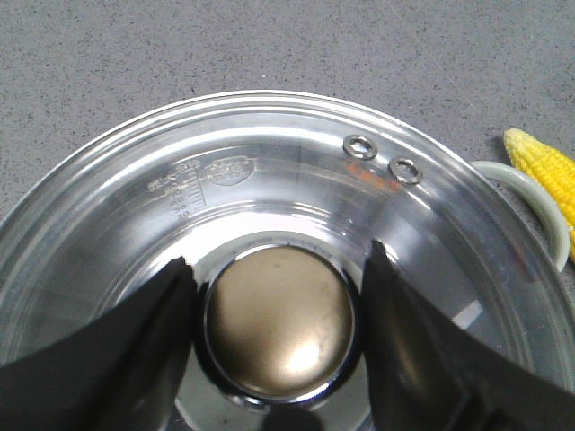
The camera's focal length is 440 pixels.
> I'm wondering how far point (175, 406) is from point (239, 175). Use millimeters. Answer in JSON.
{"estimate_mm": 129}
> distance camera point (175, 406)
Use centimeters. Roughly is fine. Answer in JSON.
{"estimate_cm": 11}
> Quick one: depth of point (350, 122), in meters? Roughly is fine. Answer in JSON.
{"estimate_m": 0.21}
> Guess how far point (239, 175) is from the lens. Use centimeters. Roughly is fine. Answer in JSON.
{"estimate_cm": 22}
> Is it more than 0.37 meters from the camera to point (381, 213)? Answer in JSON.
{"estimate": false}
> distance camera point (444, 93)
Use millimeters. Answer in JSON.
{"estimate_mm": 412}
